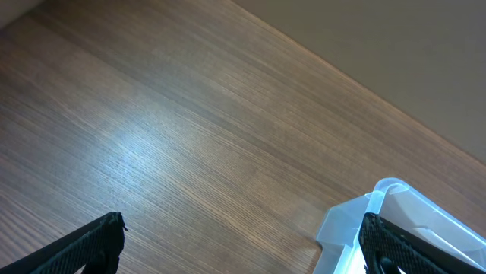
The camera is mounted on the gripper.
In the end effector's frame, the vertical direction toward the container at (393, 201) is down.
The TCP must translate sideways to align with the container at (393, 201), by 7.4 inches to the right.
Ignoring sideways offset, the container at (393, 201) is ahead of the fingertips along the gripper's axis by 6.7 inches.
